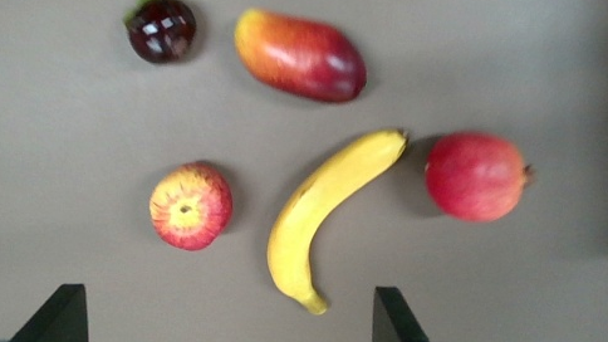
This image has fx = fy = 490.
Sideways and up-down adjustment to point the claw at the banana (metres)? A rough figure will do. Number only. Positive means left and up.
[-0.11, 0.02]

From the fingertips, how far forward (along the gripper axis) is the banana (metres)? A rough figure will do. Number only.
0.26

From the jaws, how far left or right is the apple at x=190, y=200 (metres)? A rough figure will do. Number only. Positive means left.
0.05

